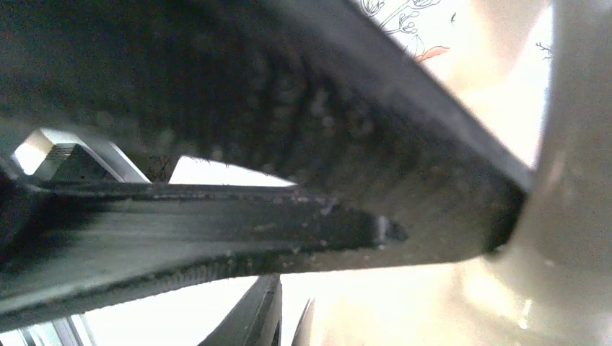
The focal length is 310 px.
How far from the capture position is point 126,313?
0.769 ft

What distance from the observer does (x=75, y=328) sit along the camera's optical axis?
0.809 ft

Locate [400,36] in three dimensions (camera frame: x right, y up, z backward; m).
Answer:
(0.047, 0.071, -0.157)

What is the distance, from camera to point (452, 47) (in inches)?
6.10

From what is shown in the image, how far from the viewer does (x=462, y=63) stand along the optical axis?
0.16 m

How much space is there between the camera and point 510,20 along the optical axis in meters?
0.15

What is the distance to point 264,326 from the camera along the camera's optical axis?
6.2 centimetres

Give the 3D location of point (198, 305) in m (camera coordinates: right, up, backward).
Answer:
(-0.079, -0.094, -0.223)

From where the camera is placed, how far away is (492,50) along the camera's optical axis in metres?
0.15

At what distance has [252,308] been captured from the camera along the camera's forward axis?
0.221 ft

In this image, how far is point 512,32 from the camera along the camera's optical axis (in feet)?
0.50
